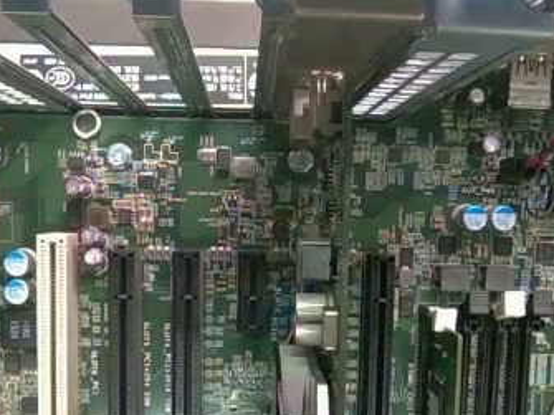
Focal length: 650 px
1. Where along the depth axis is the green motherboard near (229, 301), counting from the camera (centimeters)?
The green motherboard near (229, 301) appears at a camera distance of 21.2 cm.
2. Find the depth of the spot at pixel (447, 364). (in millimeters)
The camera sees the spot at pixel (447, 364) at a depth of 211 mm.
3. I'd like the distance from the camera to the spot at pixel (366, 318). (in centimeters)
The spot at pixel (366, 318) has a depth from the camera of 21.2 cm.
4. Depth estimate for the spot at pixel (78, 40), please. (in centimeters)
The distance from the camera to the spot at pixel (78, 40) is 12.4 cm.
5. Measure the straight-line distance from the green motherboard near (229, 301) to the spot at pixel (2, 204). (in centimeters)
The straight-line distance between the green motherboard near (229, 301) and the spot at pixel (2, 204) is 7.9 cm.
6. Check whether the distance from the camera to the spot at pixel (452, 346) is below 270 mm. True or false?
True
